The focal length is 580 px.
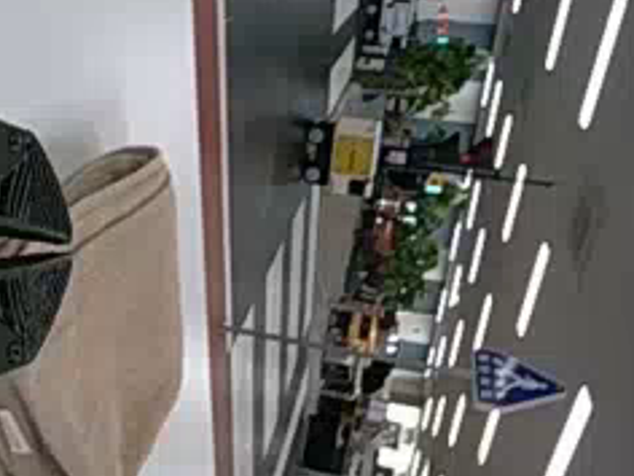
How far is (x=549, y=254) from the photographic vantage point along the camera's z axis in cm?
670.6

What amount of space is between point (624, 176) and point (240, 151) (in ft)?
10.392

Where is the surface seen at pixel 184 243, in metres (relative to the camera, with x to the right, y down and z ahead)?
(-0.123, 0.005, 0.527)

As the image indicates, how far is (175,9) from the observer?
437 millimetres

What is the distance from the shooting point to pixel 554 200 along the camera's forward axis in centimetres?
682.8

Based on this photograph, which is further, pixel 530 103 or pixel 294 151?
pixel 530 103

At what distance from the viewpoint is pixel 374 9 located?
963.5 cm

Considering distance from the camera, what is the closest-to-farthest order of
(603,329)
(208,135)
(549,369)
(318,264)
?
(208,135) < (603,329) < (549,369) < (318,264)

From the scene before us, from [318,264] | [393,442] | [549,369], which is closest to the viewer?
[549,369]

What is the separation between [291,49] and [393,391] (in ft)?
28.135

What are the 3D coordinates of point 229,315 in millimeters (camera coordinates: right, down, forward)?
(-595, 525, 3882)

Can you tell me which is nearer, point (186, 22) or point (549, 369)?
point (186, 22)

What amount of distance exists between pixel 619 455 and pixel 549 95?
5156 mm

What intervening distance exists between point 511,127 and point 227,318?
7.835 meters

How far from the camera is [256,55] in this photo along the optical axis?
366.7 centimetres

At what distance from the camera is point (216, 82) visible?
3001 mm

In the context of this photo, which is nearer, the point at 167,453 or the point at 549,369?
the point at 167,453

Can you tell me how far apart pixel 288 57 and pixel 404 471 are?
8.347 meters

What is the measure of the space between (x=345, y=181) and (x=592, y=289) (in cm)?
233.3

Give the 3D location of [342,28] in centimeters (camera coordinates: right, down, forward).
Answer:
(28.2, -246.0, 691.4)

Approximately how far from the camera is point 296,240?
230.77 inches

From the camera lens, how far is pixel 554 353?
589.1cm

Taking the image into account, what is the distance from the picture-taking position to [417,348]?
1394.9 cm
